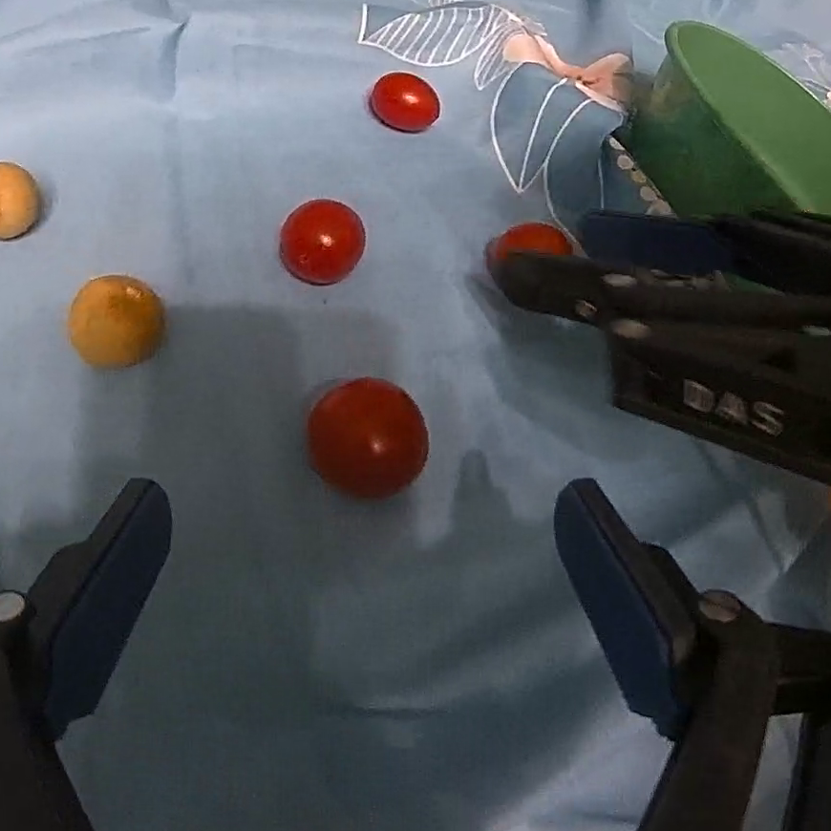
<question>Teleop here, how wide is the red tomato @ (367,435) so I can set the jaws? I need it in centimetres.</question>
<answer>3.0 centimetres</answer>
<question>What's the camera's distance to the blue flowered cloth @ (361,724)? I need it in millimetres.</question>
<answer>118 millimetres</answer>
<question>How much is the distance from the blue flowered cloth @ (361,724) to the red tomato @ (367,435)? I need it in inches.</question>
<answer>2.9 inches</answer>
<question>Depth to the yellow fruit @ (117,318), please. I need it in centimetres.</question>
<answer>14.4 centimetres</answer>
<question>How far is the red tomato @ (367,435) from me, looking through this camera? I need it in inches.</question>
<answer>5.6 inches</answer>
